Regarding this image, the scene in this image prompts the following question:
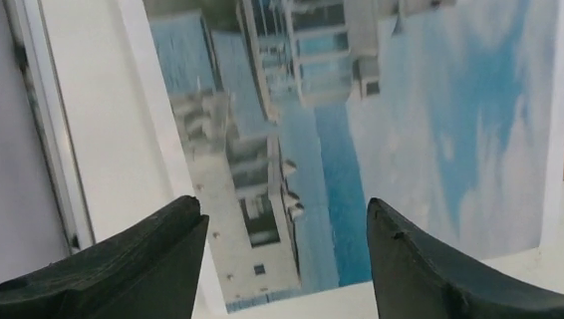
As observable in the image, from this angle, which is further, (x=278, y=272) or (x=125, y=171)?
(x=278, y=272)

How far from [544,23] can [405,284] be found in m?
0.276

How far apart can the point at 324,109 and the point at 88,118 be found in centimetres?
16.1

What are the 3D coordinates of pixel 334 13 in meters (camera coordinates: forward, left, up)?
(0.278, -0.034, 0.095)

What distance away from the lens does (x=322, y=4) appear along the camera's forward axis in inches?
10.86

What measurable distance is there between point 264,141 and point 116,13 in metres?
0.126

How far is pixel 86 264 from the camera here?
87 millimetres

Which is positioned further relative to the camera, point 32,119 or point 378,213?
point 32,119

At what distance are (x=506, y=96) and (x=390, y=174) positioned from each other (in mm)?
102

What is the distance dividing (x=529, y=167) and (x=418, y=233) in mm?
277

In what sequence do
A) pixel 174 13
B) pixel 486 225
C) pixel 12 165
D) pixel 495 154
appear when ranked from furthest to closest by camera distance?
pixel 486 225 → pixel 495 154 → pixel 12 165 → pixel 174 13

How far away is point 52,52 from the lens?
0.928 feet

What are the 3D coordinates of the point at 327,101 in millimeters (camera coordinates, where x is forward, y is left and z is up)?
(300, -32, 41)

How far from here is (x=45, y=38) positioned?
27.8 cm

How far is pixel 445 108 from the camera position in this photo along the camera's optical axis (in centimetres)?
30.7

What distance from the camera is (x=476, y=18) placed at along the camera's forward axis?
284 mm

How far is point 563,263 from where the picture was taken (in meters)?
0.372

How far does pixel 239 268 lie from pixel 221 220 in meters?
0.046

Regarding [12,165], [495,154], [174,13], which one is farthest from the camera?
[495,154]

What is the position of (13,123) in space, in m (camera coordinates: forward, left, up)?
(0.297, 0.182, 0.025)

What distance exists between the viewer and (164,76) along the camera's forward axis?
28.8cm

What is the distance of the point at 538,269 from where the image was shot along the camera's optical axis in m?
0.372
